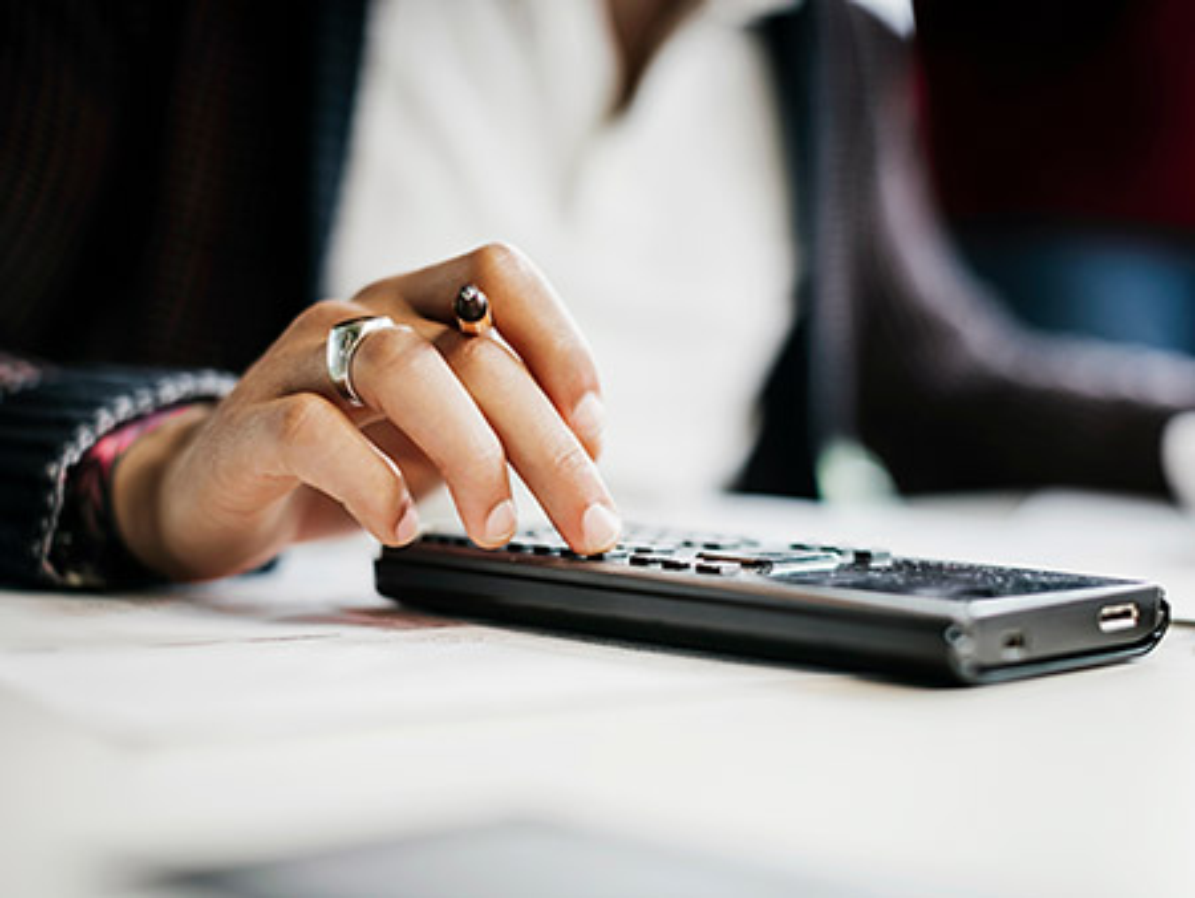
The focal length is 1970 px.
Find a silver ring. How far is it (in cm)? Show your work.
Position in the image: (349, 349)
Endpoints: (338, 391), (365, 317)
Size in the image = √((365 − 338)² + (391 − 317)²) = 79 px
Real size ≈ 2.0 cm
Distance from the camera = focal length × real size ÷ size in the image = 1970 × 2.0 ÷ 79 = 49.9 cm
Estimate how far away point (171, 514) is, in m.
0.520
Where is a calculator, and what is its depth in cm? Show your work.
Position in the image: (790, 601)
Endpoints: (375, 569), (1161, 633)
Size in the image = √((1161 − 375)² + (633 − 569)²) = 789 px
Real size ≈ 16.9 cm
Distance from the camera = focal length × real size ÷ size in the image = 1970 × 16.9 ÷ 789 = 42.2 cm
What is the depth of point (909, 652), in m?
0.398
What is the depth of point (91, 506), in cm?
53.5
